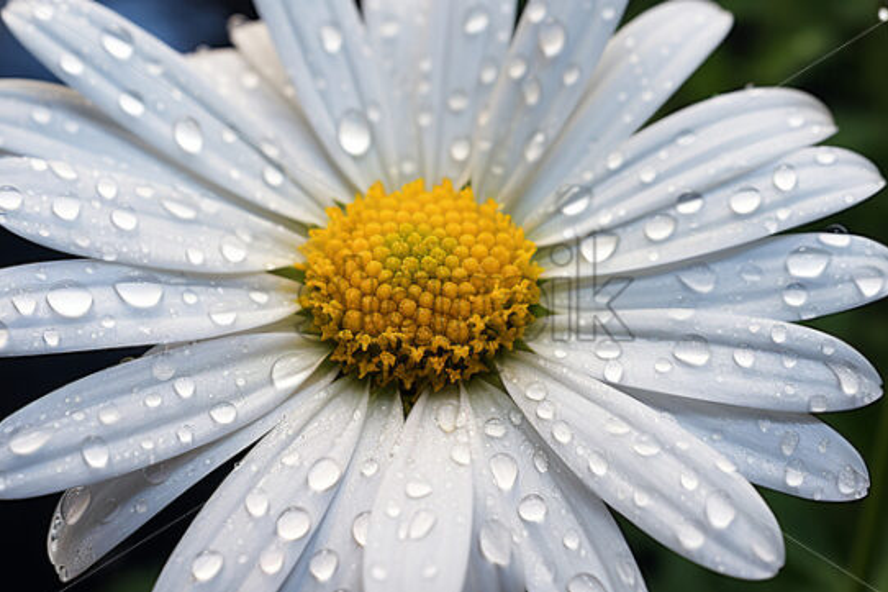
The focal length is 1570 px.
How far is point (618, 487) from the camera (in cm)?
9.4
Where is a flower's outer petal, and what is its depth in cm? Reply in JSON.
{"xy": [92, 309], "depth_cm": 9.6}
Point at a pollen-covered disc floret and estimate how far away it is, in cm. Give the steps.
Pixel: (418, 284)
Endpoints: (303, 287), (536, 281)
Size in pixels = √((536 - 303)² + (287 - 281)²) = 233 px
Real size ≈ 1.6 cm
Depth = focal length × real size / size in pixels = 1570 × 1.6 / 233 = 10.8 cm
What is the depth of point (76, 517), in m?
0.10
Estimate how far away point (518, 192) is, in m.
0.11
